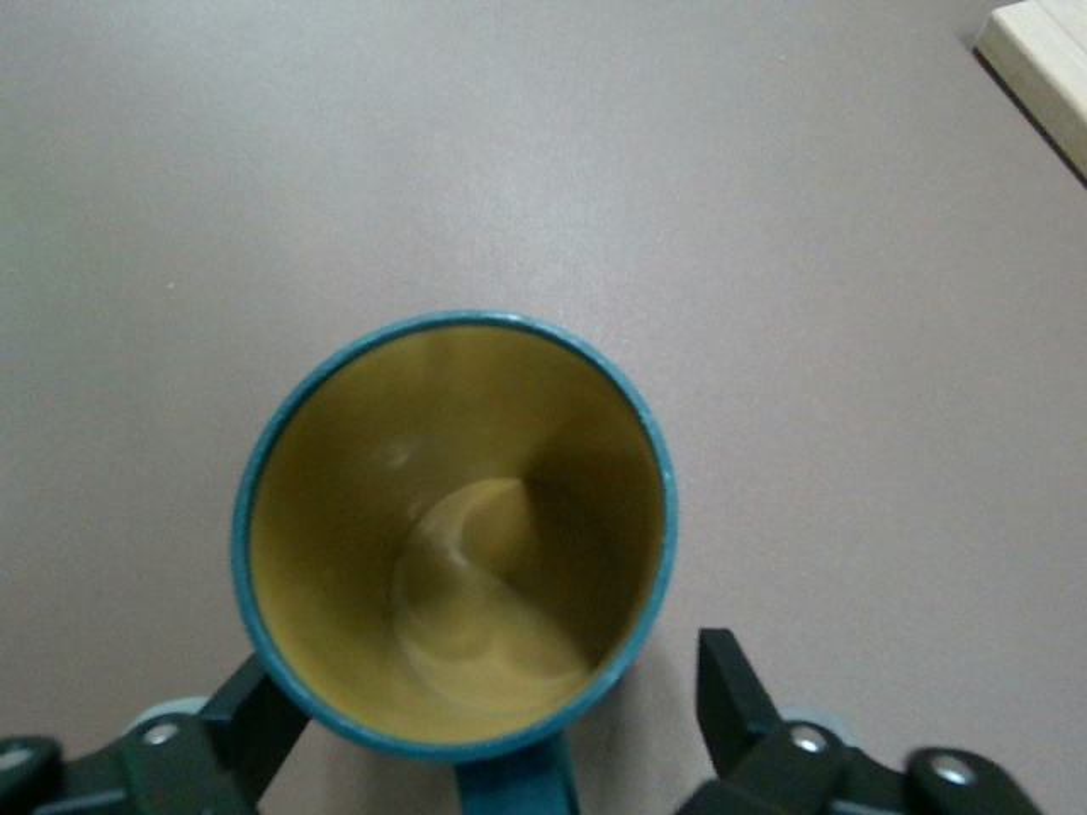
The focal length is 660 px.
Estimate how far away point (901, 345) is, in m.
0.23
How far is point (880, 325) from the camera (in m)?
0.24
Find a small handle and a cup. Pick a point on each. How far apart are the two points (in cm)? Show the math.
Small handle: at (527, 781), depth: about 11.1 cm
Cup: at (454, 533), depth: about 20.9 cm
Gap in the image plane: about 3.6 cm
Depth gap = 20.9 - 11.1 = 9.8 cm
Straight-line distance = sqrt(gap in the image plane^2 + depth gap^2) = sqrt(3.6^2 + 9.8^2) = 10.4 cm
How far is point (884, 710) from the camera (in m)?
0.19
